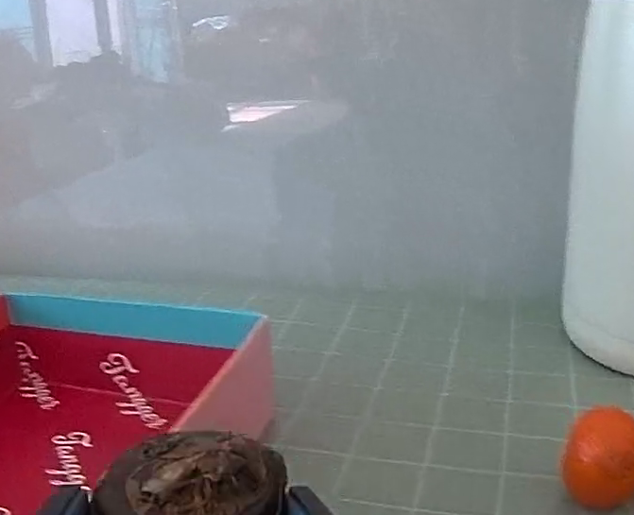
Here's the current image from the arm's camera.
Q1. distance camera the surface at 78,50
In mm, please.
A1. 551 millimetres

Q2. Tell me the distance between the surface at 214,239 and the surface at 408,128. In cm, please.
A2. 18.1 centimetres

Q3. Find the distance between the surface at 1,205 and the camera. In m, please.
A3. 0.617 metres

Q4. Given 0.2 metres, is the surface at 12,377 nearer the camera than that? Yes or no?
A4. no

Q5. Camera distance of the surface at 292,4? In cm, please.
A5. 49.3 centimetres

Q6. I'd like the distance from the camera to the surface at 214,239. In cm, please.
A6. 56.4 centimetres

